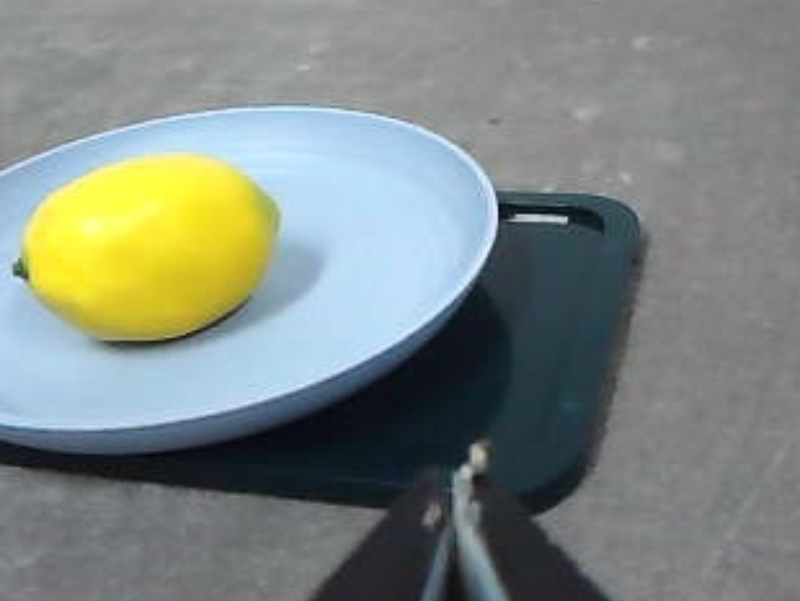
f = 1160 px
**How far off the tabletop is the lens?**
The camera is at 21.6 centimeters.

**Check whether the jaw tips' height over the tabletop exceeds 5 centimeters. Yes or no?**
Yes

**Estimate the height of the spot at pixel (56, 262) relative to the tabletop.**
It's 4.8 centimeters up.

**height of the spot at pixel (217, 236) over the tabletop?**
It's 4.5 centimeters up.

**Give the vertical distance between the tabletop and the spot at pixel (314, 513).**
Its height is 0.0 centimeters.

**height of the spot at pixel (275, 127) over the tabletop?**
Its height is 2.7 centimeters.

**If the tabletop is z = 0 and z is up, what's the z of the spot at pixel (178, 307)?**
It's 2.8 centimeters up.

